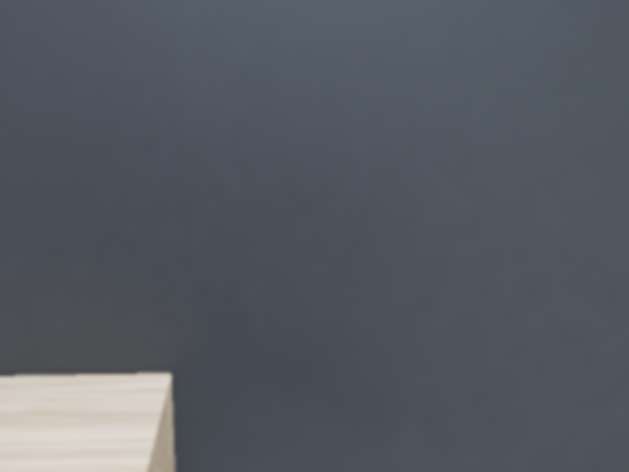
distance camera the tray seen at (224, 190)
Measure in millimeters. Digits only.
152

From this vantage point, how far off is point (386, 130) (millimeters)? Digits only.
153

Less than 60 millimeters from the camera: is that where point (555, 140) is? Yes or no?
no

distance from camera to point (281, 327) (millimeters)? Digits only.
156

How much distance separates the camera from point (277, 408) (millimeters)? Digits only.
159

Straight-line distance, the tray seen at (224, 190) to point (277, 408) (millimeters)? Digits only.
44

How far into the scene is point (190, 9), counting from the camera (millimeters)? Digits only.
147

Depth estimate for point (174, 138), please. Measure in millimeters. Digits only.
150

